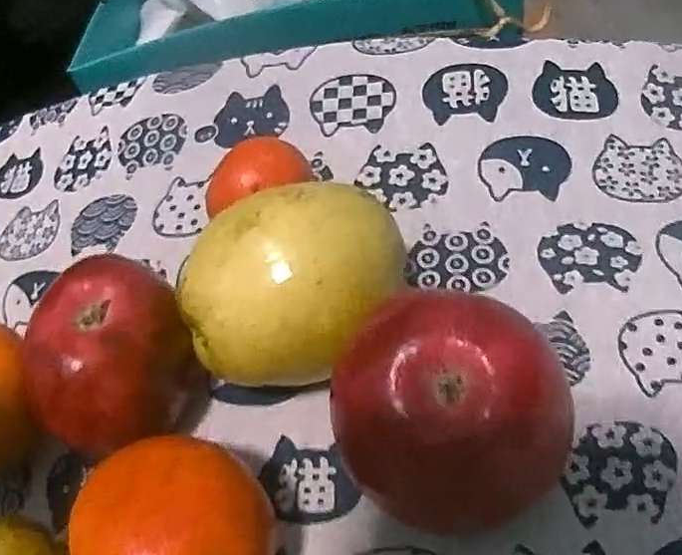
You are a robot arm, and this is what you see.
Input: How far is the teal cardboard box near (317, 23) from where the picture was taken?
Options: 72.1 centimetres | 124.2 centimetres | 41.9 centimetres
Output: 41.9 centimetres
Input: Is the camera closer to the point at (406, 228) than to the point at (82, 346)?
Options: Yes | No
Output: No
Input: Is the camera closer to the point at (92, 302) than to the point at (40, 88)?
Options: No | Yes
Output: Yes
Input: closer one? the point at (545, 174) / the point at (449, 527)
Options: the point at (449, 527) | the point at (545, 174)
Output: the point at (449, 527)
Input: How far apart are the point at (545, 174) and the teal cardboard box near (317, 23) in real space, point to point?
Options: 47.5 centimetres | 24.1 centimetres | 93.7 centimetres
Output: 24.1 centimetres
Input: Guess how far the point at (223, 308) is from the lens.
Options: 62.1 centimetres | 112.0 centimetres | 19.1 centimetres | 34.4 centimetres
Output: 19.1 centimetres
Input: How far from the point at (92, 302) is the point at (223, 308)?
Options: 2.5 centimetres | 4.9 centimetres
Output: 4.9 centimetres
